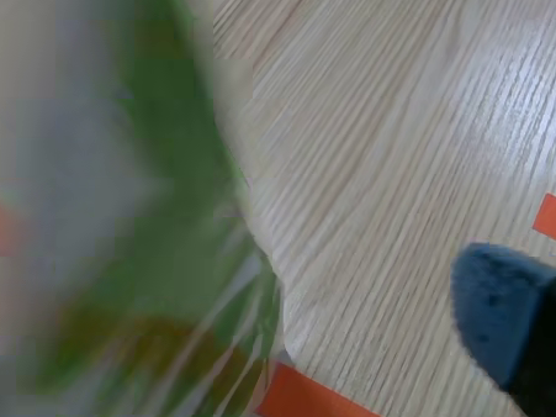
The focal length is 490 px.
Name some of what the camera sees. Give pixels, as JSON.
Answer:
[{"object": "card", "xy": [133, 262]}]

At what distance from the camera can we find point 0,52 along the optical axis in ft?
0.833

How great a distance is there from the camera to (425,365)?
171 millimetres

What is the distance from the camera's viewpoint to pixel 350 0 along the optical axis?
25.1cm

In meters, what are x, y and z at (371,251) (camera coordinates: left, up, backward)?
(-0.037, -0.017, -0.192)

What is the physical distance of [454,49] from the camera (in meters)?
0.232

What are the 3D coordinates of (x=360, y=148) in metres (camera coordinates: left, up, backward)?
(-0.036, 0.026, -0.213)

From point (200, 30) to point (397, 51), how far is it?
0.321ft

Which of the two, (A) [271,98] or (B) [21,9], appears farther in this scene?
(B) [21,9]

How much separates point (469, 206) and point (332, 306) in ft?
0.232

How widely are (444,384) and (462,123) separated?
113 millimetres

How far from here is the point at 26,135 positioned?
0.240m

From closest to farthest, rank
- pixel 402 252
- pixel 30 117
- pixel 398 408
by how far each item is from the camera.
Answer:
pixel 398 408 < pixel 402 252 < pixel 30 117

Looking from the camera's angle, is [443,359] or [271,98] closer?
[443,359]

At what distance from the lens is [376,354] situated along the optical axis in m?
0.174

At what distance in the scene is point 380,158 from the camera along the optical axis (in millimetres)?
210

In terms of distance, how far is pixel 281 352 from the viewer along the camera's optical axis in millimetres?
178
